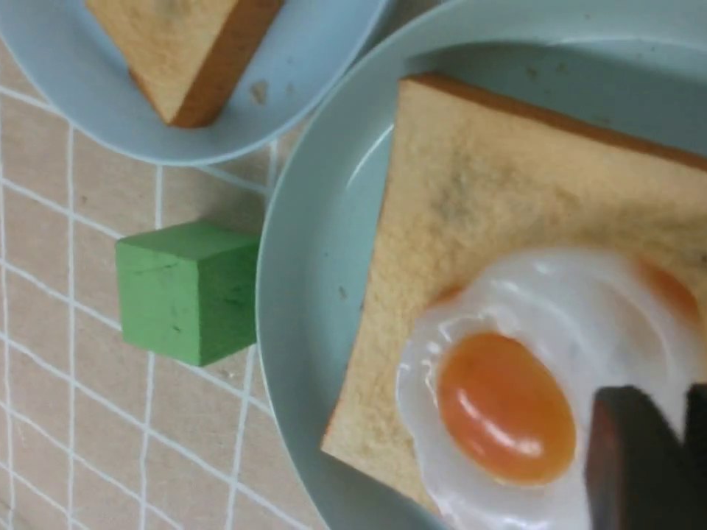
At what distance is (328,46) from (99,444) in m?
0.22

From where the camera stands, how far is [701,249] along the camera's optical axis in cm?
13.4

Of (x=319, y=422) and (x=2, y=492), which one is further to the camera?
(x=2, y=492)

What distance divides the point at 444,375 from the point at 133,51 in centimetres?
13.7

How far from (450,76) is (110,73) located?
0.437ft

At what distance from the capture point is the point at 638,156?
136mm

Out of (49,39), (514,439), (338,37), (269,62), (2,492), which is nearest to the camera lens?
(514,439)

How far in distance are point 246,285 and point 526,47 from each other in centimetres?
11.3

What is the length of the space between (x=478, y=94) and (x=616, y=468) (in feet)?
0.33

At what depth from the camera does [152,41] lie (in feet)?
0.67

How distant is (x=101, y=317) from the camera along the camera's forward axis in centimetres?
28.7

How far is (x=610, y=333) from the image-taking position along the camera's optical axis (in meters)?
0.14

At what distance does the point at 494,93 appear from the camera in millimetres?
162

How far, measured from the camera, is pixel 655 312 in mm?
136

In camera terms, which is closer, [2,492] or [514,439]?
[514,439]

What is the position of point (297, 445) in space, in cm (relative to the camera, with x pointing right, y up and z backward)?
(-1.8, -5.8, -21.4)

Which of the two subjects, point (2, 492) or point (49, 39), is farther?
point (2, 492)

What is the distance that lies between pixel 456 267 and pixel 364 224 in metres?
0.04

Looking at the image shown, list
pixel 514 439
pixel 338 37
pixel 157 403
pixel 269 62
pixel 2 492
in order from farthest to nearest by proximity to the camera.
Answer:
pixel 2 492 → pixel 157 403 → pixel 269 62 → pixel 338 37 → pixel 514 439

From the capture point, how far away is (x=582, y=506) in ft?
0.52

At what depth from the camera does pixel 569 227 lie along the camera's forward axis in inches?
5.83

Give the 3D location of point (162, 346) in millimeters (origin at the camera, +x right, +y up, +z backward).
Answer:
(-60, -26, -216)

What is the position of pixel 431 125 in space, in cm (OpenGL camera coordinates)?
(1.9, 3.4, -16.1)
